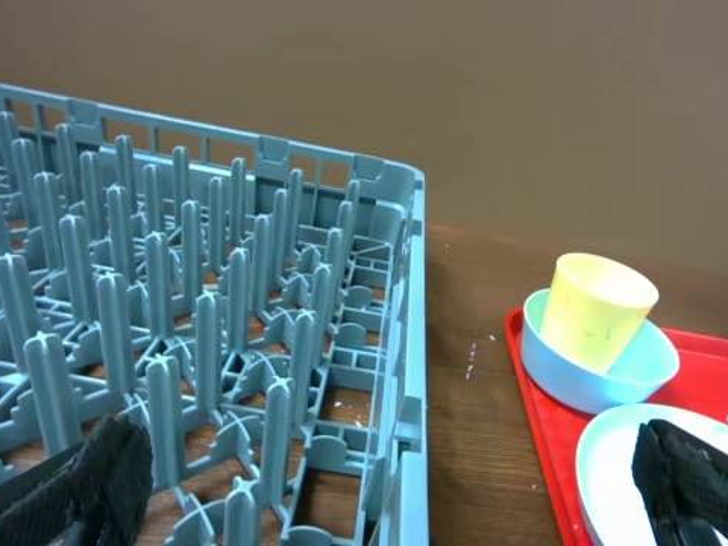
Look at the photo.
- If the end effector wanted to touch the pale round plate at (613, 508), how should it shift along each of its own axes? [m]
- Right by 0.129 m, down by 0.176 m, forward by 0.125 m
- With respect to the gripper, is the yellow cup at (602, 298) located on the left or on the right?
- Right
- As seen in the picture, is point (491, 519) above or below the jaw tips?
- Below
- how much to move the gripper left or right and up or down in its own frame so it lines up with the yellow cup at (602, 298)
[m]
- Right by 0.146 m, down by 0.094 m
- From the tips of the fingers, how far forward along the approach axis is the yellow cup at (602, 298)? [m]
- Approximately 0.231 m
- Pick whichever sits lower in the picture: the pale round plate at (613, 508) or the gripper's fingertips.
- The pale round plate at (613, 508)
